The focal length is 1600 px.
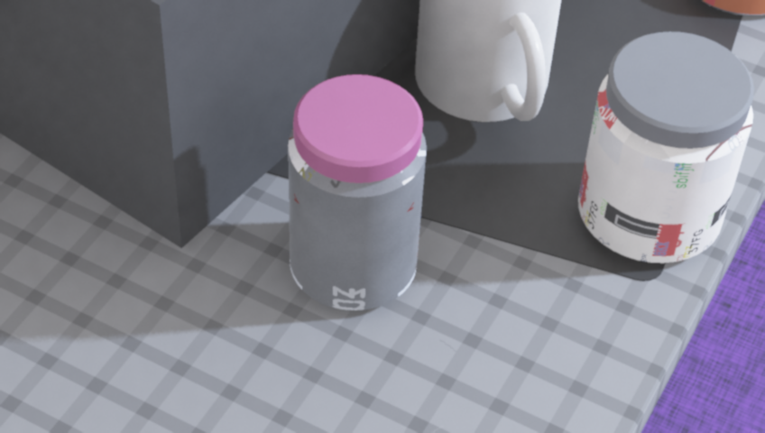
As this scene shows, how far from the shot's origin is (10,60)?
838 millimetres

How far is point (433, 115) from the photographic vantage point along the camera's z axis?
0.919 m

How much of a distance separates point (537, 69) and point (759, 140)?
155 mm

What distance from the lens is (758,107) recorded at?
36.78 inches

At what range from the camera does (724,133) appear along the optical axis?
78.2cm

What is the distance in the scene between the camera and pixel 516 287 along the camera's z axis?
83.9cm

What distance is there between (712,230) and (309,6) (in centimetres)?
24.2

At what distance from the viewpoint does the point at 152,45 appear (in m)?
0.743

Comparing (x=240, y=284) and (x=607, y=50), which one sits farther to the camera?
(x=607, y=50)

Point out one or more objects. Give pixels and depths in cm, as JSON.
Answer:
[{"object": "mug", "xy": [485, 56], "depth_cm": 87.9}]

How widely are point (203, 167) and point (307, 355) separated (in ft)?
0.366

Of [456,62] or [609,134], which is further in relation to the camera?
[456,62]

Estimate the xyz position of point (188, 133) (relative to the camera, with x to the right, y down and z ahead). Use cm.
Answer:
(-9.6, -4.1, 79.5)

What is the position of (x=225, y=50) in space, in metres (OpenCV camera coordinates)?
(-0.077, -0.081, 0.785)

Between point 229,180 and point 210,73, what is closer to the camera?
point 210,73

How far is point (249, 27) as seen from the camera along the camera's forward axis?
0.793m

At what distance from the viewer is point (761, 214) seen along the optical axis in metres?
2.067

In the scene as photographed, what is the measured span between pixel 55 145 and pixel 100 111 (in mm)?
65
